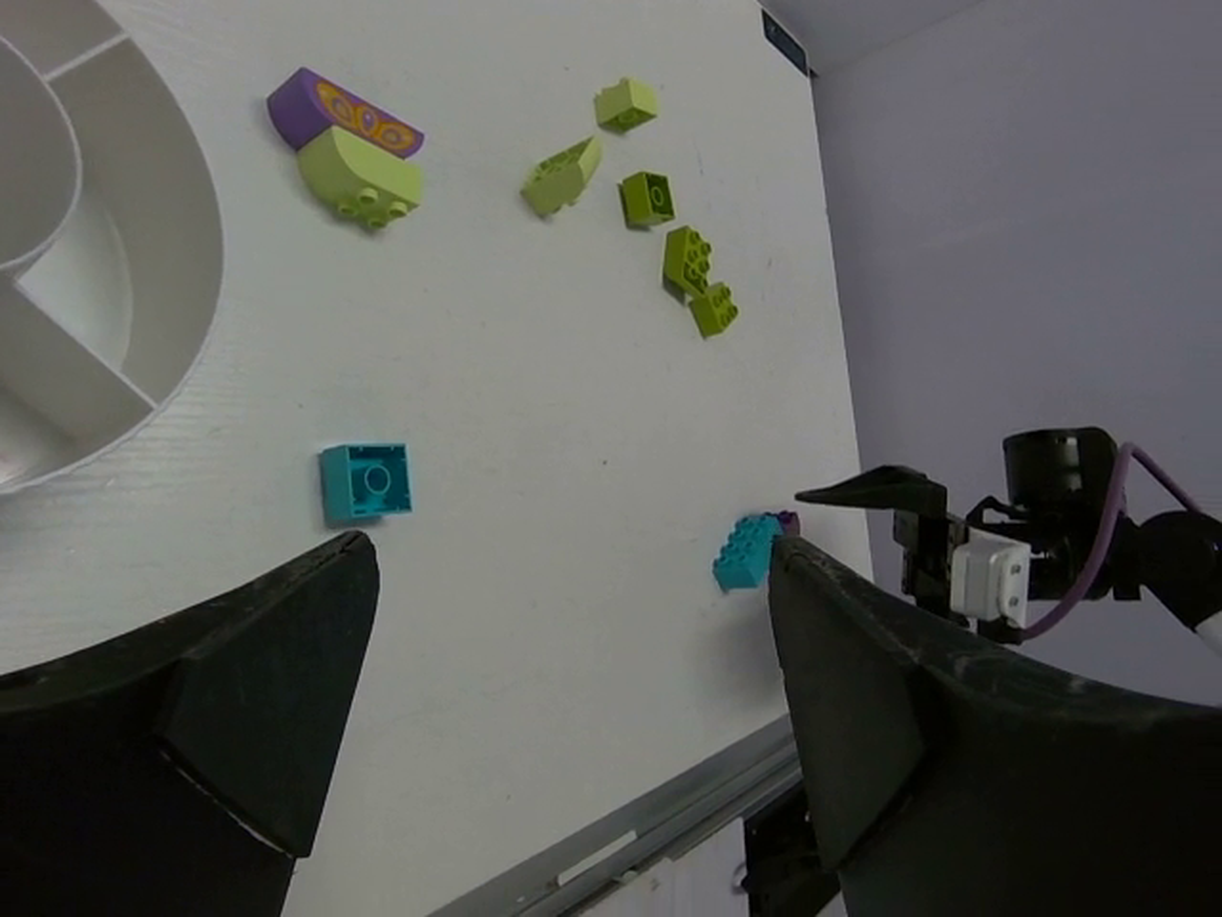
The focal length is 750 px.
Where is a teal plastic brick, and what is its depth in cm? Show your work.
Position in the image: (367, 482)
Opposite edges: (324, 486), (409, 479)
Size in the image = sqrt((409 - 324)^2 + (486 - 479)^2) = 85 px
Real size: about 3.8 cm
Distance = focal length * real size / size in the image = 750 * 3.8 / 85 = 33.5 cm
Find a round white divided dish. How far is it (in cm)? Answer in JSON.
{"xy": [107, 277], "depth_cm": 24.4}
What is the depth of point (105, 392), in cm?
19.9
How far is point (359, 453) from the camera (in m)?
0.331
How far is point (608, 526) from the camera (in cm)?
48.5
